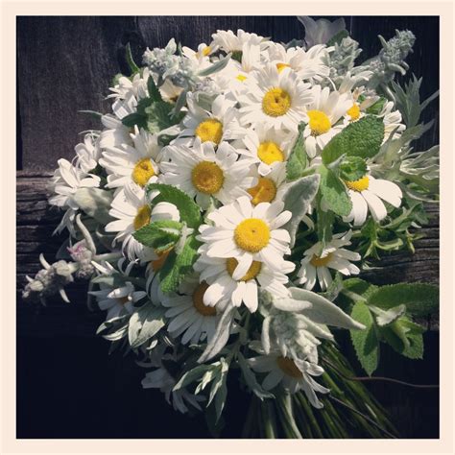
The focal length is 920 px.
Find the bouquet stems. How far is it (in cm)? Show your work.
Position in the image: (325, 420)
Endpoints: (247, 419), (377, 403)
Apparent span = sqrt((377 - 247)^2 + (419 - 403)^2) = 131 px
Physical span ≈ 11.0 cm
Depth = focal length * physical span / apparent span = 920 * 11.0 / 131 = 77.3 cm
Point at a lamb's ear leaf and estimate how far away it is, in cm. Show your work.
Position in the image: (324, 310)
Endpoints: (289, 289), (363, 328)
Apparent span = sqrt((363 - 289)^2 + (328 - 289)^2) = 84 px
Physical span ≈ 5.9 cm
Depth = focal length * physical span / apparent span = 920 * 5.9 / 84 = 64.6 cm
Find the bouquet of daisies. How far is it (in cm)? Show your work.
Position in the image: (251, 225)
Endpoints: (246, 435), (260, 37)
Apparent span = sqrt((260 - 246)^2 + (435 - 37)^2) = 398 px
Physical span ≈ 29.8 cm
Depth = focal length * physical span / apparent span = 920 * 29.8 / 398 = 68.9 cm
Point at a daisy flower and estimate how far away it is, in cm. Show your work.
Position in the image: (241, 285)
Endpoints: (200, 277), (284, 284)
Apparent span = sqrt((284 - 200)^2 + (284 - 277)^2) = 84 px
Physical span ≈ 5.9 cm
Depth = focal length * physical span / apparent span = 920 * 5.9 / 84 = 64.6 cm
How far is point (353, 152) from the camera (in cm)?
65.6
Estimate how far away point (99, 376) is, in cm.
90.3
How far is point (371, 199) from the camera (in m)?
0.670
